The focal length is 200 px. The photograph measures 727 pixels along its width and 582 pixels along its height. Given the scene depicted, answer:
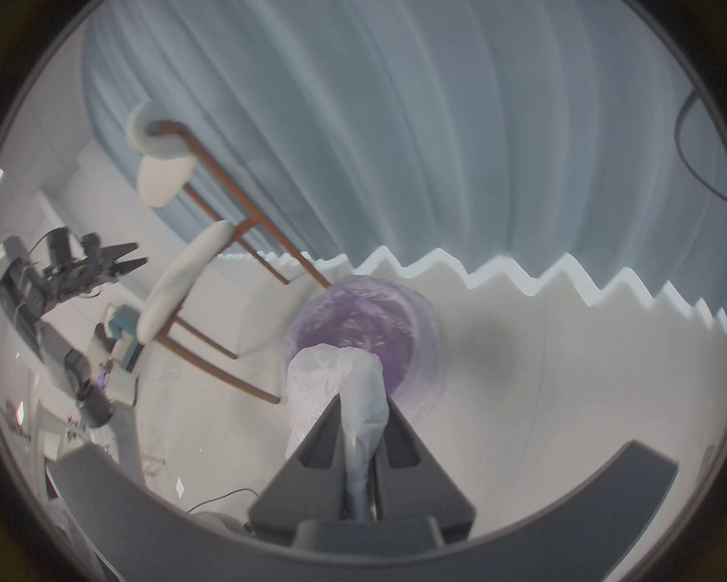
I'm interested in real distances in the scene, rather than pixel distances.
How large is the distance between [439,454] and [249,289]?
117.0 centimetres

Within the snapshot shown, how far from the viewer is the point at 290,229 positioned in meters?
0.743

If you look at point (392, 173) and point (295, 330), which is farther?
point (392, 173)

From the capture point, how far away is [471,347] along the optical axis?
42.3cm

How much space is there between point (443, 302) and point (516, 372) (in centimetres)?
26.0

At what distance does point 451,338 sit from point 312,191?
544 mm

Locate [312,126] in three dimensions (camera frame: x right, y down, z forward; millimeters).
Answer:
(-125, -415, 395)

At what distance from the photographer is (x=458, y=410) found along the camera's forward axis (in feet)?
1.165

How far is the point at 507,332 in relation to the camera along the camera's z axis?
15.78 inches

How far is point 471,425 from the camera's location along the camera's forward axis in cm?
32.5

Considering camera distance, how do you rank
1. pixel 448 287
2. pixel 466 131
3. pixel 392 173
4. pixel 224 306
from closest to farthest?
pixel 466 131 < pixel 392 173 < pixel 448 287 < pixel 224 306

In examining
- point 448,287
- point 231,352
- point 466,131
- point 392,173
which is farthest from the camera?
point 231,352

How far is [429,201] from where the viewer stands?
47.5cm

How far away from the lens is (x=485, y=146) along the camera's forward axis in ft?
0.859

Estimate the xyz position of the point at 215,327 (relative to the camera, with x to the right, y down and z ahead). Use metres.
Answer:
(-0.895, 0.220, 1.012)

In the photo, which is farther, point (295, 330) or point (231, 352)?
point (231, 352)

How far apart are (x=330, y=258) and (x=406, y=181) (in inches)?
19.11

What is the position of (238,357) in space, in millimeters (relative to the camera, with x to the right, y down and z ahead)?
(-558, 299, 768)

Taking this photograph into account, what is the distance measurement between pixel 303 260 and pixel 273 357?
0.394 metres

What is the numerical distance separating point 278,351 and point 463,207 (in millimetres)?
752

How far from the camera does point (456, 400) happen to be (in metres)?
0.369

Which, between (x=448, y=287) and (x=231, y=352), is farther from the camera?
(x=231, y=352)

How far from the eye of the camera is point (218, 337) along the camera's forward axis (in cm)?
93.5
